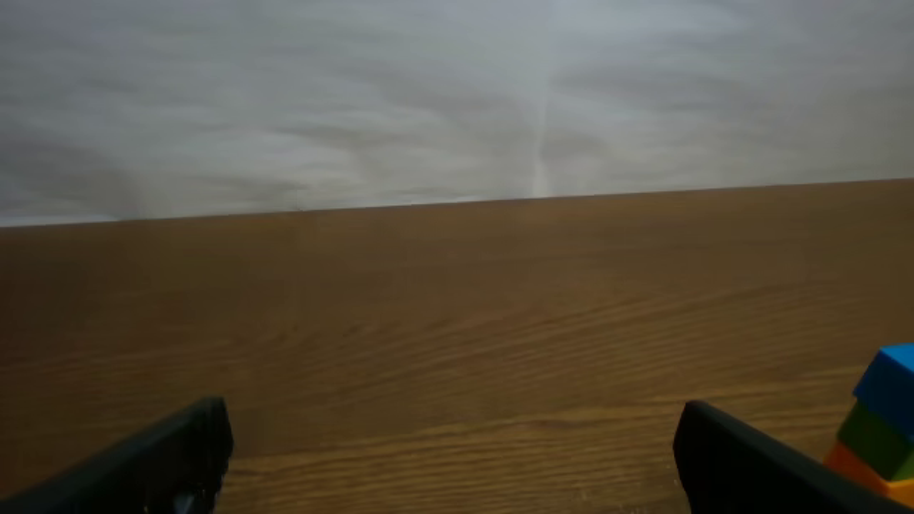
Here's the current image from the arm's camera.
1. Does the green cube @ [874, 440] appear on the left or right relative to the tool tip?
Right.
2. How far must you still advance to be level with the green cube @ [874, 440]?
8.5 centimeters.
